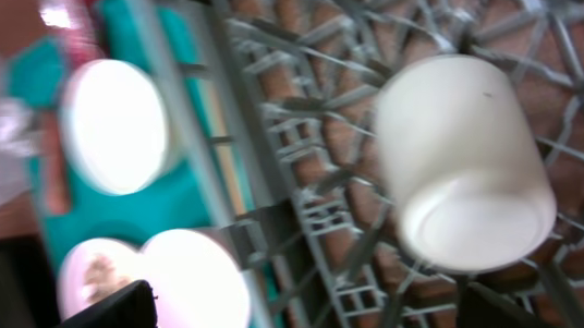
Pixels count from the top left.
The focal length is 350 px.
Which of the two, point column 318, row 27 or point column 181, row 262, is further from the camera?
point column 181, row 262

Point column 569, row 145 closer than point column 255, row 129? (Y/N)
Y

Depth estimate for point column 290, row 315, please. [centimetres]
24.3

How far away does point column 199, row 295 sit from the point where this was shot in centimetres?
35.3

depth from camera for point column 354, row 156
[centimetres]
27.2

